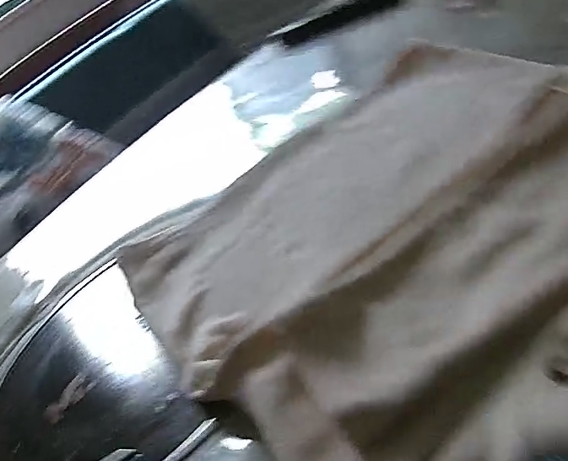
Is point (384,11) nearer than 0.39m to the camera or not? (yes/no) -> no
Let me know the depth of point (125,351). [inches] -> 13.7in
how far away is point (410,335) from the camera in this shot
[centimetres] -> 22.0cm
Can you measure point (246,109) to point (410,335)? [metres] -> 0.409m
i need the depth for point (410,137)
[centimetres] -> 36.5cm
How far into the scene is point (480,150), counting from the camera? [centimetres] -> 29.9cm
